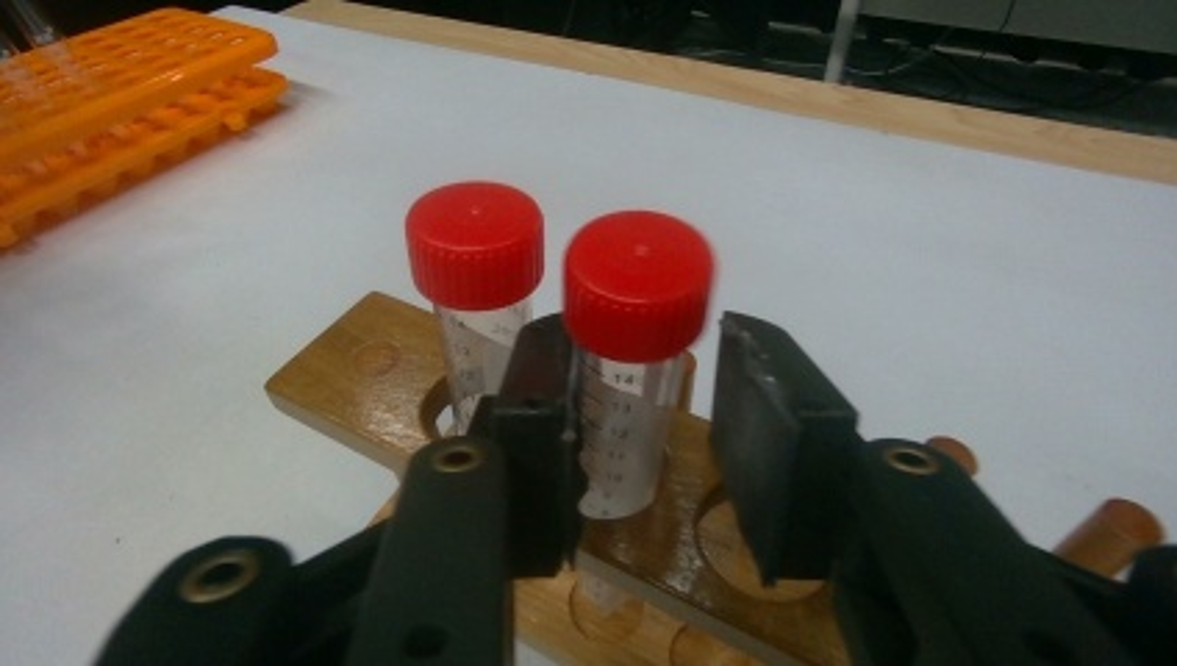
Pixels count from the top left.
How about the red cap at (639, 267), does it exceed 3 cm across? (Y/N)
N.

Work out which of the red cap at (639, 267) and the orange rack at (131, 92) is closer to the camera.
Going with the red cap.

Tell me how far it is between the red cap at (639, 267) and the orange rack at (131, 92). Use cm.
Just about 38.9 cm.

